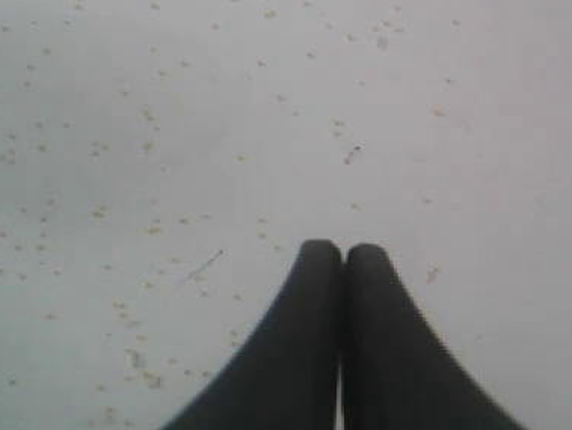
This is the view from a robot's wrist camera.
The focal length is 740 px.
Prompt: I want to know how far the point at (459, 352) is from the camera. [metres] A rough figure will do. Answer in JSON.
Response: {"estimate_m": 0.26}

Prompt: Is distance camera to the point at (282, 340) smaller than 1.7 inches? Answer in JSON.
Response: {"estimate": false}

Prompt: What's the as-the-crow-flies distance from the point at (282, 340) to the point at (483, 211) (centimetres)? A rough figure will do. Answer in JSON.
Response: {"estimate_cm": 18}

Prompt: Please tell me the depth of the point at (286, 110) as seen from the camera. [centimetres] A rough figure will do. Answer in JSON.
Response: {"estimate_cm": 27}

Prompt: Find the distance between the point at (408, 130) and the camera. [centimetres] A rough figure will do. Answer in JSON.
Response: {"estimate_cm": 27}

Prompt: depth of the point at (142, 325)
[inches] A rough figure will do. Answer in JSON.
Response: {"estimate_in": 11}

